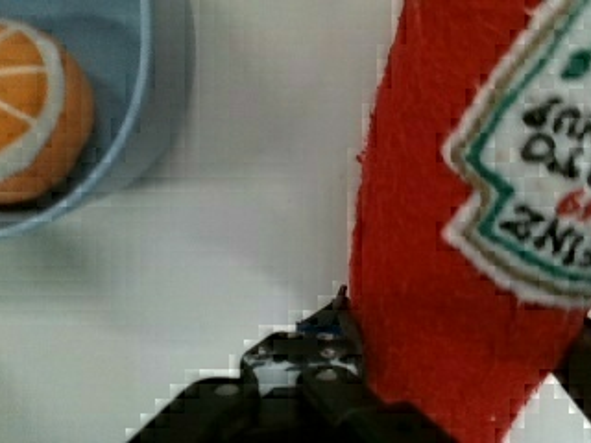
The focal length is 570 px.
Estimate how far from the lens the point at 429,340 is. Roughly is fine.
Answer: Roughly 5 in.
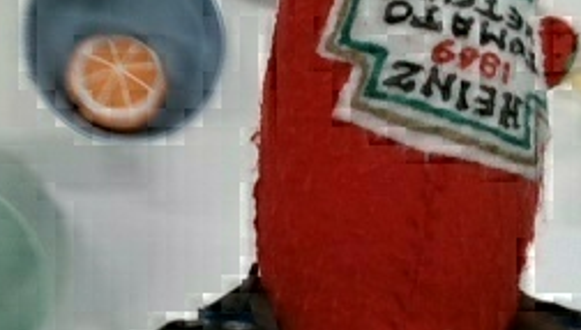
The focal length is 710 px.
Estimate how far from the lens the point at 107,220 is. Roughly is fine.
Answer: Roughly 17 in.
